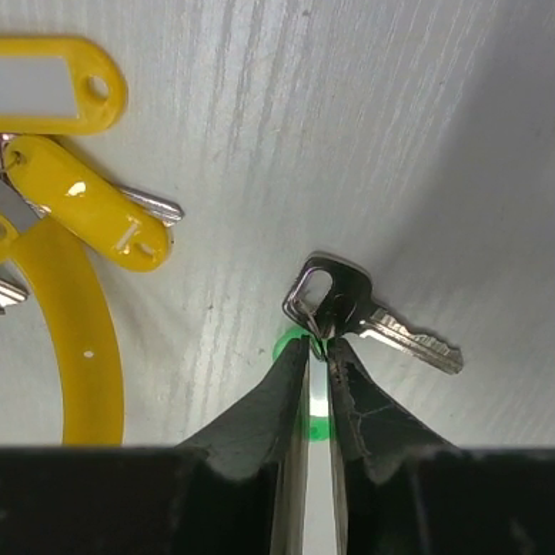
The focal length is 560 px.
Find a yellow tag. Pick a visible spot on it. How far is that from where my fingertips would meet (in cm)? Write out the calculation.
Where the fingertips would meet: pixel (318, 349), depth: about 14.9 cm
Yellow tag: pixel (26, 84), depth: about 13.4 cm
Ahead = object depth - fingertip depth = 13.4 - 14.9 = -1.5 cm
Right of the fingertips: about -7.1 cm
Down from the fingertips: about -6.6 cm
Distance = sqrt(ahead^2 + right^2 + down^2) = sqrt((-1.5)^2 + (-7.1)^2 + (-6.6)^2) = 9.8 cm
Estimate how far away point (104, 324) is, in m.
0.17
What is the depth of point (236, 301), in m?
0.16
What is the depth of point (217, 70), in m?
0.12
